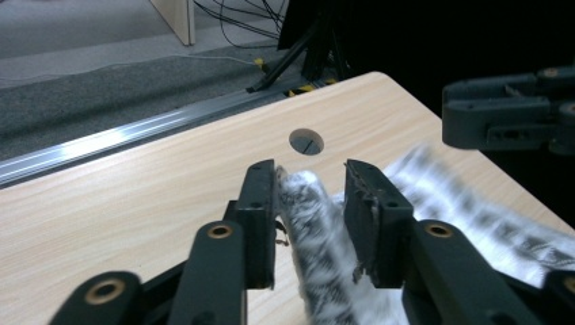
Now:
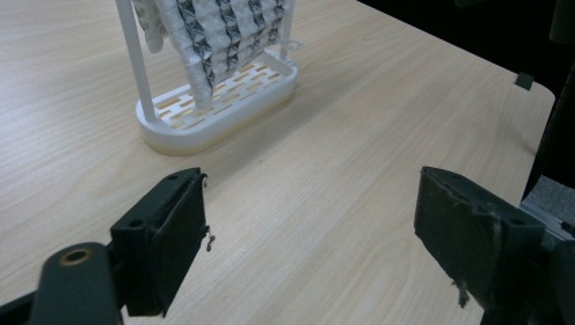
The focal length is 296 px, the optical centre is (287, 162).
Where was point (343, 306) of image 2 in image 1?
out of view
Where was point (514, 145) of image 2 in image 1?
out of view
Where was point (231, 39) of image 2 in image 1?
out of view
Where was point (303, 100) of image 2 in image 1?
out of view
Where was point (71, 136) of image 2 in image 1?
out of view
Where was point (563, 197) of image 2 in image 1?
out of view
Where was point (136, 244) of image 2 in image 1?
on the gripper
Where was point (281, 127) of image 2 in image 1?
out of view
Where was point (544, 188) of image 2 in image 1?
out of view
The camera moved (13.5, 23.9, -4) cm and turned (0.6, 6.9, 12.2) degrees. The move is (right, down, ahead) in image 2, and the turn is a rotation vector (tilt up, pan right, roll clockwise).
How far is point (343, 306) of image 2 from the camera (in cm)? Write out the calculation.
Same point in image 1: out of view, so can't triangulate
Estimated depth ≈ 18.2 cm
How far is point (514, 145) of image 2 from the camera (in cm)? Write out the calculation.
Same point in image 1: out of view, so can't triangulate
Estimated depth ≈ 31.9 cm
